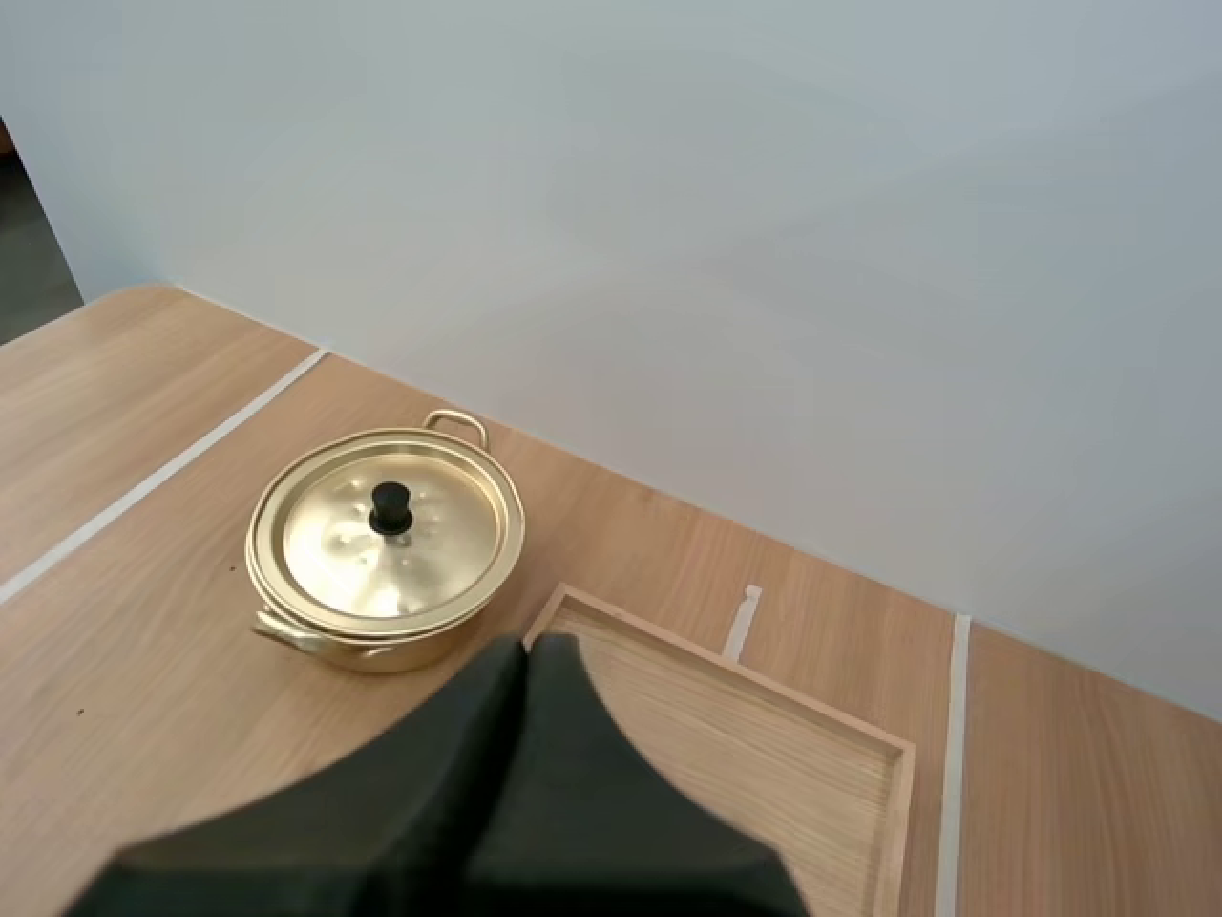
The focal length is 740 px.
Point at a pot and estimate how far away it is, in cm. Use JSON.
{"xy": [388, 554], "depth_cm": 45.1}
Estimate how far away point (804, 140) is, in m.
0.423
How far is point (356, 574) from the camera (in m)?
0.441
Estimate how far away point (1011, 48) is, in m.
0.360
